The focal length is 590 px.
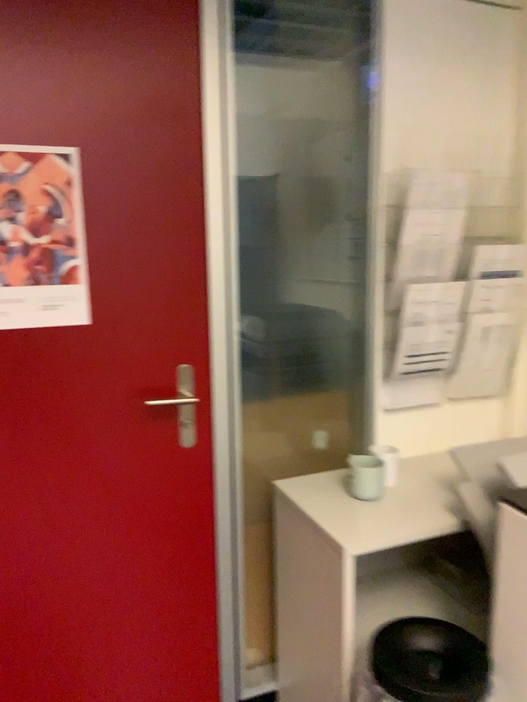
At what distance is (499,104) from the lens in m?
1.86

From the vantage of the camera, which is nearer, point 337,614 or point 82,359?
point 337,614

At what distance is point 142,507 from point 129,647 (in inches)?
16.0

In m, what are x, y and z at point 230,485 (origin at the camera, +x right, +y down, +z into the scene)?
(-0.09, 0.42, 1.72)

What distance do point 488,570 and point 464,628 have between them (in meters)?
0.50

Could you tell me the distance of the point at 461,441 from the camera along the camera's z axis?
1985mm

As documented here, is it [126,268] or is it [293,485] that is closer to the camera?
[126,268]

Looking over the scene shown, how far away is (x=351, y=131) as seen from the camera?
178 centimetres

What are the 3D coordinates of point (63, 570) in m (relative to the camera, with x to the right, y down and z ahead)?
(-0.52, 0.60, 1.54)

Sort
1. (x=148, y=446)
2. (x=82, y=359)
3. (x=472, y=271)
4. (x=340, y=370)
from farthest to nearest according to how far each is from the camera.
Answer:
(x=340, y=370) → (x=472, y=271) → (x=148, y=446) → (x=82, y=359)

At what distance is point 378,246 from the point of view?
5.77 feet

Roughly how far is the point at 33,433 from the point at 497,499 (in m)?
1.09

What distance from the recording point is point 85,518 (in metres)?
1.54

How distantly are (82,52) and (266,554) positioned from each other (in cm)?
153

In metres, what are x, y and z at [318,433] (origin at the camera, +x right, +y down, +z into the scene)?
(0.18, 0.30, 1.93)

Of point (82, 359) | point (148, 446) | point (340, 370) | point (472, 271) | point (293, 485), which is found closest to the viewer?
point (82, 359)

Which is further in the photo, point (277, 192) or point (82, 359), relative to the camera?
point (277, 192)

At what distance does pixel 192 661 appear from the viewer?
1.73m

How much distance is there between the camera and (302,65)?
2064 millimetres

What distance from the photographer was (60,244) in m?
1.42

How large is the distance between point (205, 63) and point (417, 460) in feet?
4.21

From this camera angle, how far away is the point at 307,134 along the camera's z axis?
6.11 feet

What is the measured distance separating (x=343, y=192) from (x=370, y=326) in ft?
1.39
